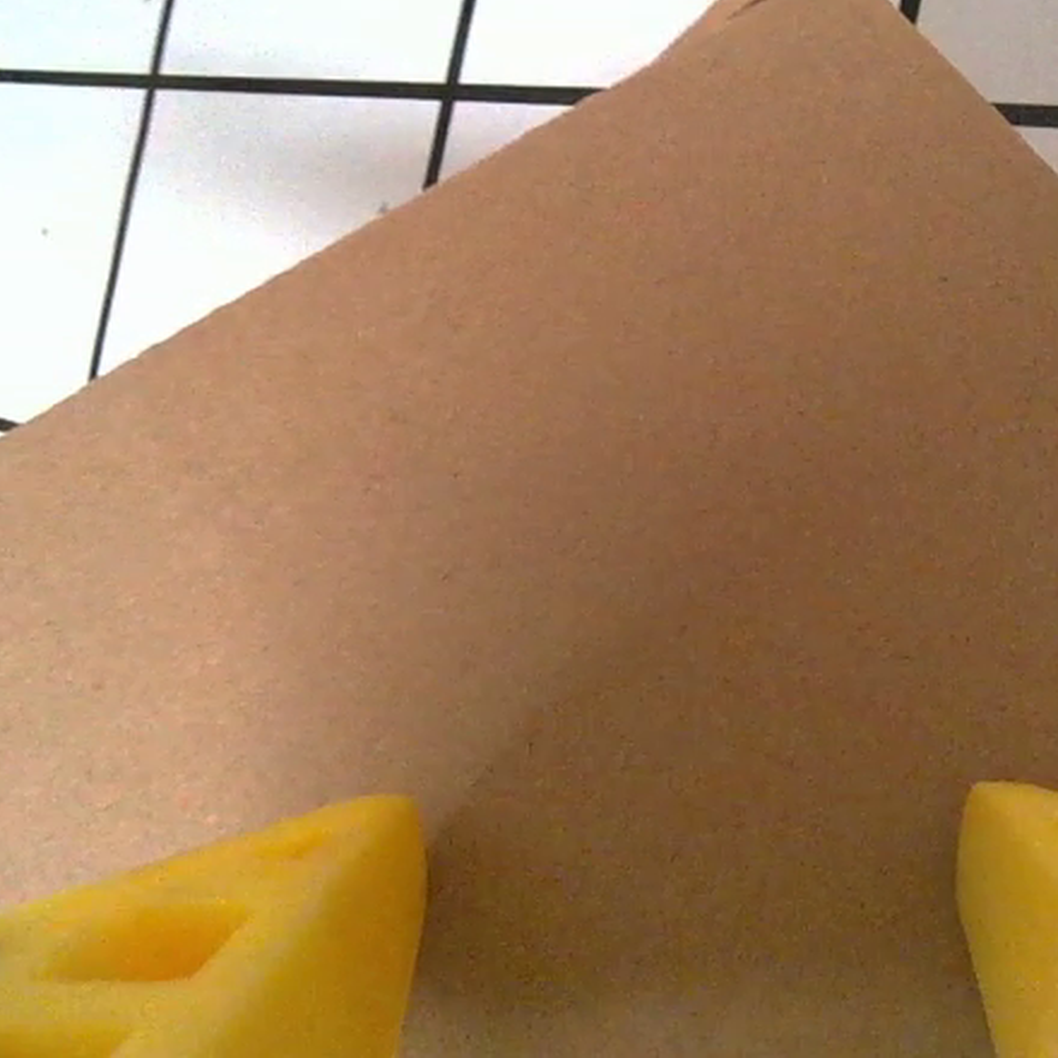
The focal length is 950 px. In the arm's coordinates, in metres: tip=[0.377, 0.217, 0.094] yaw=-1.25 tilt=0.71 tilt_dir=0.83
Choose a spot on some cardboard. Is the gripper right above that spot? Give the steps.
Cardboard: pixel (741, 479)
Going straight down, the gripper lands at: (688, 841)
Offset right in the image ≈ 0.004 m
Offset up in the image ≈ 0.037 m
Image right, in the arm's axes = (cos(yaw), sin(yaw)) = (cos(-1.25), sin(-1.25)) = (0.315, -0.949)
Image up, in the arm's axes = (-sin(yaw), cos(yaw)) = (0.949, 0.315)
Move = offset right × image right + offset up × image up = 0.004 × (0.315, -0.949) + 0.037 × (0.949, 0.315) = (0.036, 0.008) m
Target = tip + move = (0.377, 0.217) + (0.036, 0.008) = (0.413, 0.225) m
Length of the move = √(0.036² + 0.008²) = 0.037 m
Lined up (within 0.02 m)? 0.037 ≥ 0.02, so no
